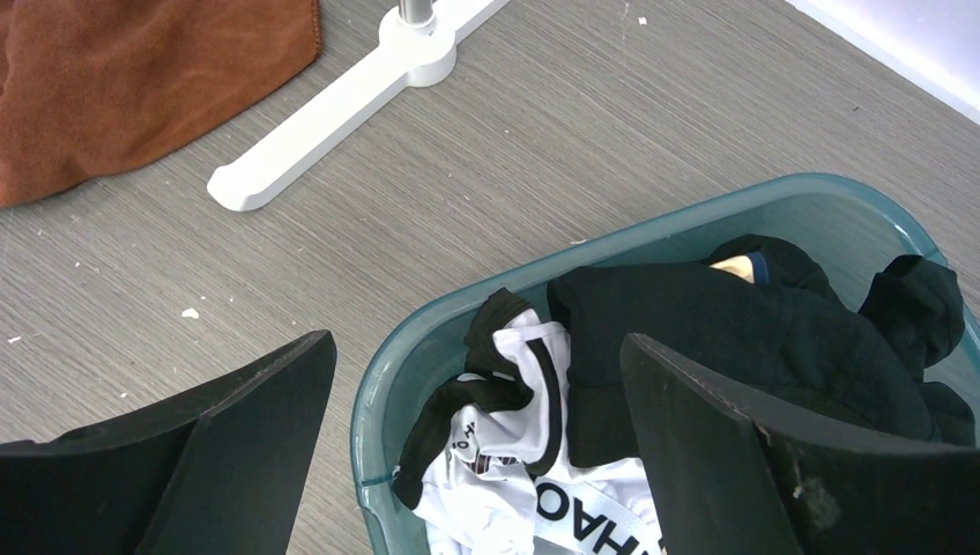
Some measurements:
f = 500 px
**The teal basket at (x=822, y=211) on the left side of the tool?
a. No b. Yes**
a

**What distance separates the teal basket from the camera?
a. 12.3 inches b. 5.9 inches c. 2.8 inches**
a

